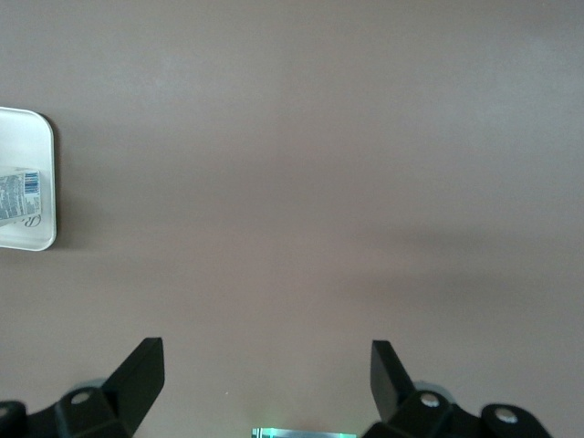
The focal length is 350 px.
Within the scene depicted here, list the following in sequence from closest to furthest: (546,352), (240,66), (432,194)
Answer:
(240,66), (432,194), (546,352)

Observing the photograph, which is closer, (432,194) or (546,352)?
(432,194)

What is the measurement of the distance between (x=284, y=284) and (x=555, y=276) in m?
0.436

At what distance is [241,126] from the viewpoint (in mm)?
524

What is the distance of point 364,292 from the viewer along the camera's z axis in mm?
577

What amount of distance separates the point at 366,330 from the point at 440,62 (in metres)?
0.429

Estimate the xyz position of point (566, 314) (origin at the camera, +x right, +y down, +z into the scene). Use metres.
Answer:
(0.447, 0.155, 0.575)

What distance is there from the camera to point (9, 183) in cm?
49.8

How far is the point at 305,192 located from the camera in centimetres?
54.3

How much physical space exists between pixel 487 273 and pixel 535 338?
149 millimetres

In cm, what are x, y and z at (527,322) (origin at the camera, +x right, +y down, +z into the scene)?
(38.8, 17.0, 58.1)

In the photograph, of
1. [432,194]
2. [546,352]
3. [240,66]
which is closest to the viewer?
[240,66]

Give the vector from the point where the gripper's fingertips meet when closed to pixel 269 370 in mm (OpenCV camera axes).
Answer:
(-32, 204, 452)

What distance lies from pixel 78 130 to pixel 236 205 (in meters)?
0.264

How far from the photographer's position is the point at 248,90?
51.2cm

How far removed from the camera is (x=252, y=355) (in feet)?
2.000

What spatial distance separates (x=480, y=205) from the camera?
21.29 inches

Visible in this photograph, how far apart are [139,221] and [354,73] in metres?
0.399

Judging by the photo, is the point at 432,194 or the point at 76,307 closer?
the point at 432,194

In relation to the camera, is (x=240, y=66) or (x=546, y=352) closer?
(x=240, y=66)

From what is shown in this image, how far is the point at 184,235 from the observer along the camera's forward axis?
0.565 meters

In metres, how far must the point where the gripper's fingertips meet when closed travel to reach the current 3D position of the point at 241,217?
0.403

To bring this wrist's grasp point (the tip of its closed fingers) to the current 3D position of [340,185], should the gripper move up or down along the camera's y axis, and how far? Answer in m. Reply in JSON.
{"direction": "up", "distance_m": 0.113}

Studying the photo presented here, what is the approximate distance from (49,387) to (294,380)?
445mm

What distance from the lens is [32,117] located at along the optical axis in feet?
1.712

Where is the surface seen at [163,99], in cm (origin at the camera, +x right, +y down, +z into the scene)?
(-19.2, -17.9, 51.8)

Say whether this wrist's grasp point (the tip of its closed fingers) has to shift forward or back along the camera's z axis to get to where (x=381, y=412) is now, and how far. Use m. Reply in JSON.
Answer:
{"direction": "back", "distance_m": 0.034}
